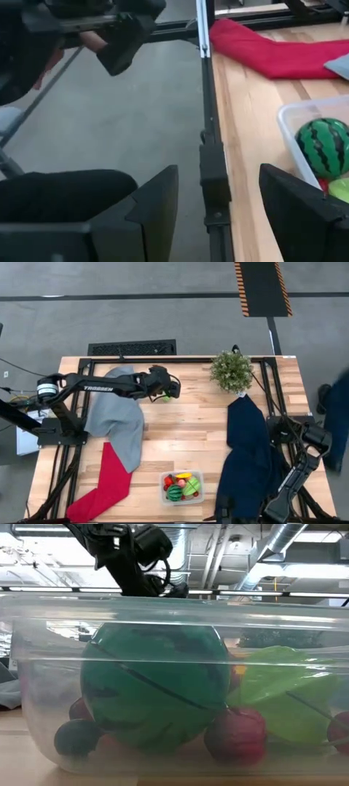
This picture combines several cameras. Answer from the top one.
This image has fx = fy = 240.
[request] What lateral offset separates the dark green striped melon ball at pixel (326, 147) from the gripper's fingertips in millimeters? Roughly is fine. Return JSON. Use signs: + is right.
[reply] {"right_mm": 108}
[request] How far ahead of the fingertips, along the gripper's axis, is the dark green striped melon ball at pixel (326, 147) in millimeters? Roughly is fine. Return JSON.
[reply] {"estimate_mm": 101}
